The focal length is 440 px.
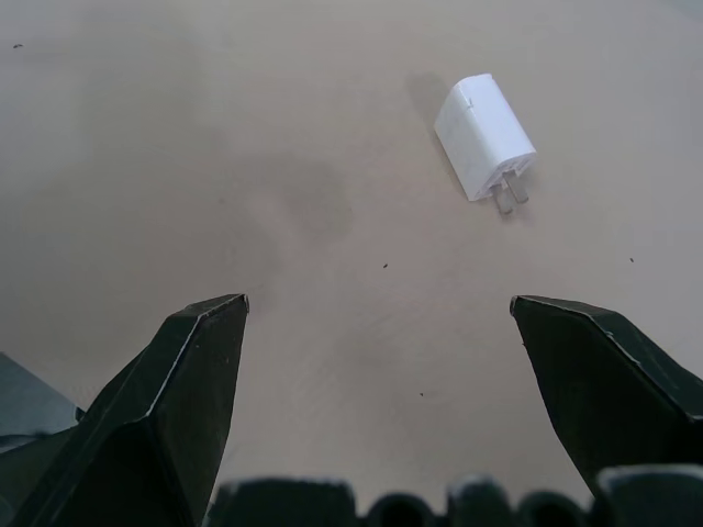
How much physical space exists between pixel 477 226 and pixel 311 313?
0.277ft

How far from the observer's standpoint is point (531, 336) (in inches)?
3.71

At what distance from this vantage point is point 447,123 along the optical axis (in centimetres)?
19.2

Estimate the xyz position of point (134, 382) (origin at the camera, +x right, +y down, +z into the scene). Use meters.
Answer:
(-0.030, 0.017, 0.062)

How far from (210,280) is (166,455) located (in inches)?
4.79

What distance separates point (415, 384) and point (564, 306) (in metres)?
0.09

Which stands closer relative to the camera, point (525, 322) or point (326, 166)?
point (525, 322)

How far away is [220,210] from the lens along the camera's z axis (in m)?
0.19

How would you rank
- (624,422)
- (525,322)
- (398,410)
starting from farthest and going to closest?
(398,410)
(525,322)
(624,422)

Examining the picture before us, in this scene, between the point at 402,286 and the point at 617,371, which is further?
the point at 402,286

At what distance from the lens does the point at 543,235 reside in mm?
198

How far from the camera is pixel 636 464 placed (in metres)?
0.07

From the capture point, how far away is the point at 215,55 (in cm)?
21.0

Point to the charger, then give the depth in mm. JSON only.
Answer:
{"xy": [483, 136], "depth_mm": 174}

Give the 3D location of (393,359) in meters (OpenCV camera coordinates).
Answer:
(0.019, 0.037, 0.168)

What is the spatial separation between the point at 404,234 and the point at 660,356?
0.13m

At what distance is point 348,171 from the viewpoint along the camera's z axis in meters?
0.20

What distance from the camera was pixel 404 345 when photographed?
0.17 metres
